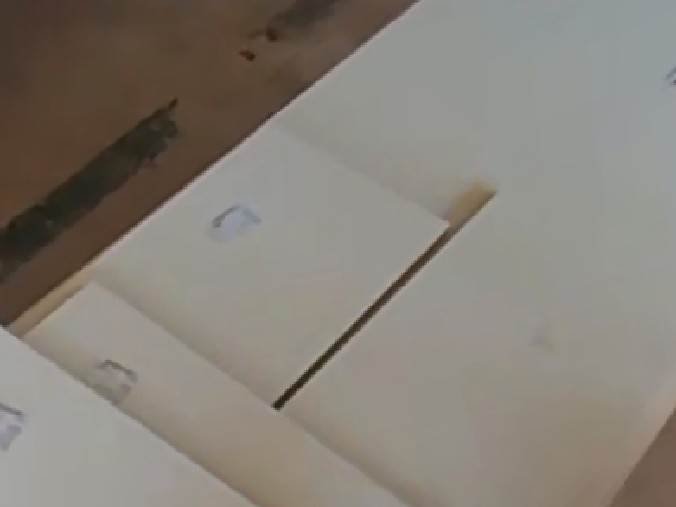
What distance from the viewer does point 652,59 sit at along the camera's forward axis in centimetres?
128.7

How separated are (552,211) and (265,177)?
311 mm

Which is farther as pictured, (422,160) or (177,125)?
(177,125)

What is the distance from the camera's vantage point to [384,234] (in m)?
1.112

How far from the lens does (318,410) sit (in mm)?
952

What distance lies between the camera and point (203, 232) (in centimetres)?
108.7

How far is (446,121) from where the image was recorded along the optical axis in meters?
1.193

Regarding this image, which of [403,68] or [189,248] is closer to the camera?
[189,248]

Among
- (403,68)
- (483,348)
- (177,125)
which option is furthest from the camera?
(177,125)

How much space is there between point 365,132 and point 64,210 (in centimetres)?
89.7

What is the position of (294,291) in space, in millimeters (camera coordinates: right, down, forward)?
(-44, 38, 1048)

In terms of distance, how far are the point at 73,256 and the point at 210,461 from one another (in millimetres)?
1023

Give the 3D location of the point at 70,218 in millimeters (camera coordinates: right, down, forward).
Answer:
(-494, -64, 1901)

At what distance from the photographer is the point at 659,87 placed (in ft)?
4.212

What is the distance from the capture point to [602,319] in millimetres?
1062

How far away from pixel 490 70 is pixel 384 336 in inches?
15.79

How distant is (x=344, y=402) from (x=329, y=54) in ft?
4.670

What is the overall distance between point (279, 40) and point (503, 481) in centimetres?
147.6

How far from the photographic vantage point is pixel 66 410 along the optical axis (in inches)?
35.50

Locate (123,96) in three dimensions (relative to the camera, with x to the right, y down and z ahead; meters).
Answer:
(-0.442, -0.324, 2.129)

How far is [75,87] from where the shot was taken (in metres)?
2.071

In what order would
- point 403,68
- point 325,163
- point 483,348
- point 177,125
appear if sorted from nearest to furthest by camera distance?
point 483,348
point 325,163
point 403,68
point 177,125
